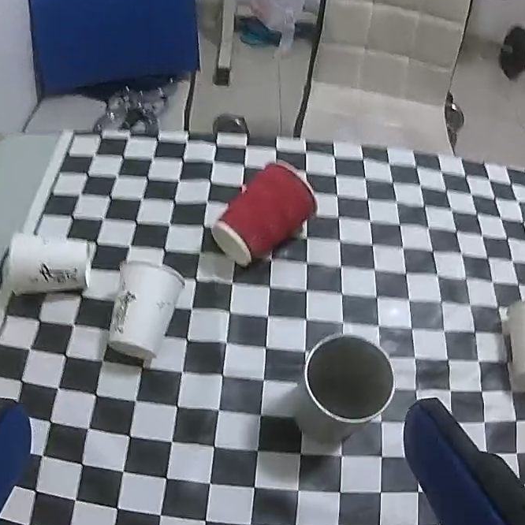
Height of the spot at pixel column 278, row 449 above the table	0 millimeters
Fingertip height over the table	368 millimeters
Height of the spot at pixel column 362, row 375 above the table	74 millimeters
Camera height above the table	496 millimeters
